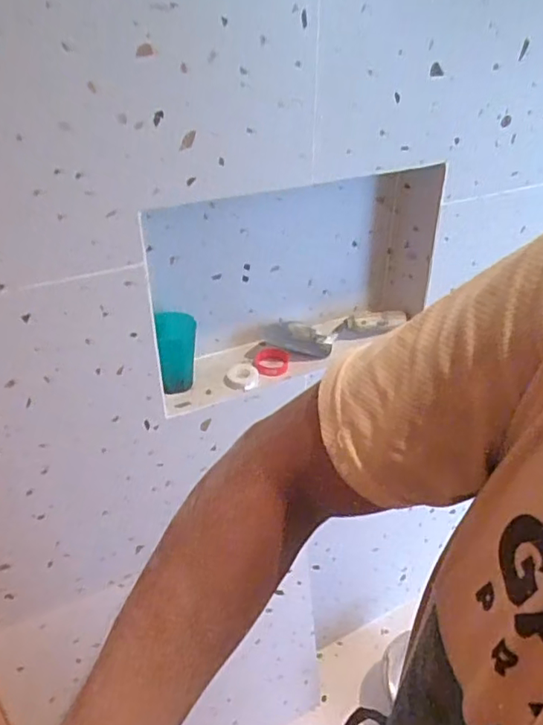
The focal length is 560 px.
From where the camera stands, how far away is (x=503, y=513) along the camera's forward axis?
254mm

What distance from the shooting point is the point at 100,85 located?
584mm

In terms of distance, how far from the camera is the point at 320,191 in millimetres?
881

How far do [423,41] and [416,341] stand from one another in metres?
0.59

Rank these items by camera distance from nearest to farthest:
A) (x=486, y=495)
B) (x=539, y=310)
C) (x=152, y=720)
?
(x=539, y=310) < (x=486, y=495) < (x=152, y=720)

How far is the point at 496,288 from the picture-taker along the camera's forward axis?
0.26m

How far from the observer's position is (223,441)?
935mm

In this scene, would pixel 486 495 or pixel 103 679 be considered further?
pixel 103 679

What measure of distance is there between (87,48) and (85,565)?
75.4 centimetres

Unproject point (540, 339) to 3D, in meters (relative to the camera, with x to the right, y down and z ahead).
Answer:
(0.113, -0.010, 0.238)

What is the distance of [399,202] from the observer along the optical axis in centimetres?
95.2

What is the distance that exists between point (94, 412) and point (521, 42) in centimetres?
81.0

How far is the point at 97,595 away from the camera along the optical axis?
0.97 meters

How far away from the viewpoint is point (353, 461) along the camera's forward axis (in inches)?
11.90

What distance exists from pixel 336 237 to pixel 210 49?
0.42m

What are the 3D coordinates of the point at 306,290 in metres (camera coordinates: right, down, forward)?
(0.061, -0.128, 1.004)

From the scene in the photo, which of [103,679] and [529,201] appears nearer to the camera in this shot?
[103,679]

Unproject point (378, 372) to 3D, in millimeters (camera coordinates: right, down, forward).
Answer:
(57, 5, 302)

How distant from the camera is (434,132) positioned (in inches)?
32.82

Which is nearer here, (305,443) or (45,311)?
(305,443)

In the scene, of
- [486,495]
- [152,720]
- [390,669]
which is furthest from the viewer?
[390,669]

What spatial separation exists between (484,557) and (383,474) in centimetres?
6.1

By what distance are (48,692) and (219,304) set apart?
28.77 inches
